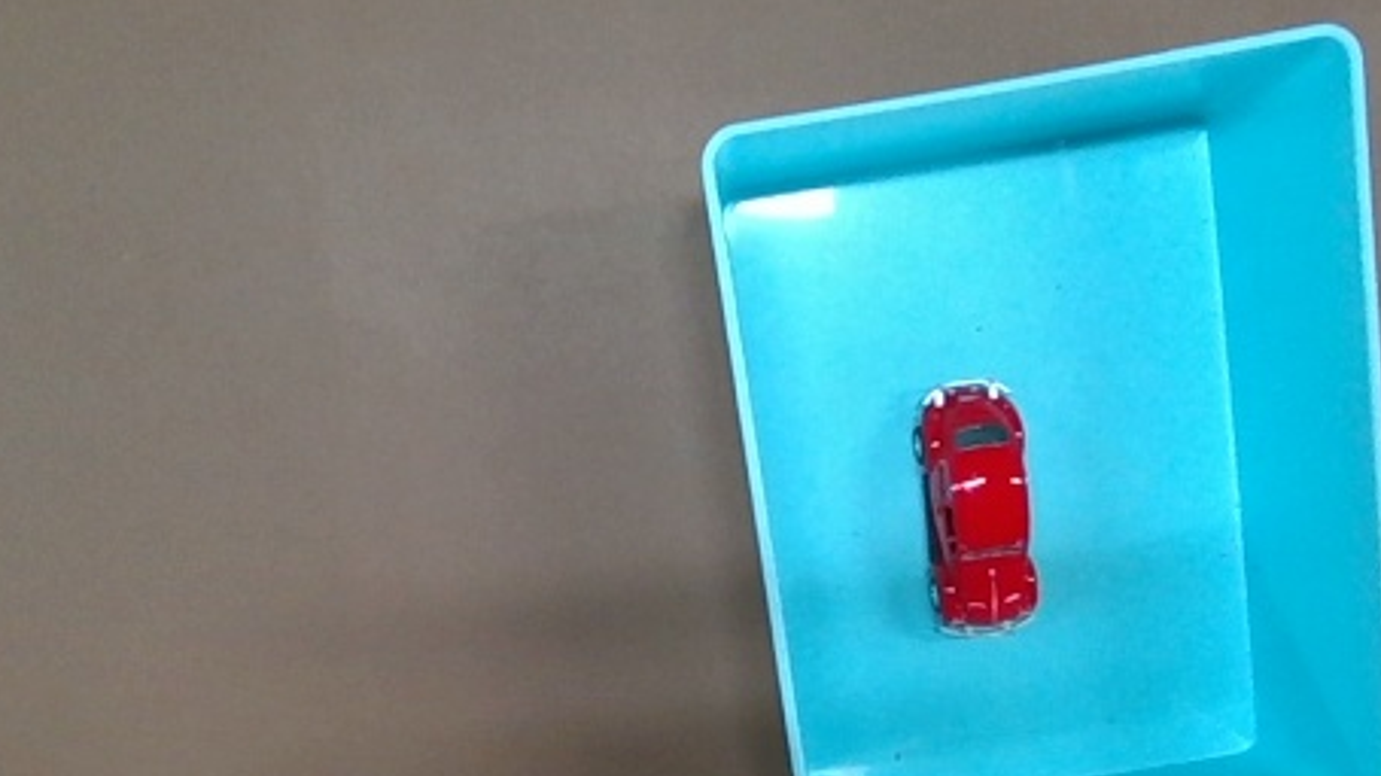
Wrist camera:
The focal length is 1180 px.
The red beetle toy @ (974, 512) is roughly 0.044 m across.
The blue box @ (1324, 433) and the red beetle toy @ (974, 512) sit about 0.141 m from each other.
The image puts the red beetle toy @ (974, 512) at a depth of 0.512 m.
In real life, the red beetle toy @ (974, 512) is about 0.110 m long.
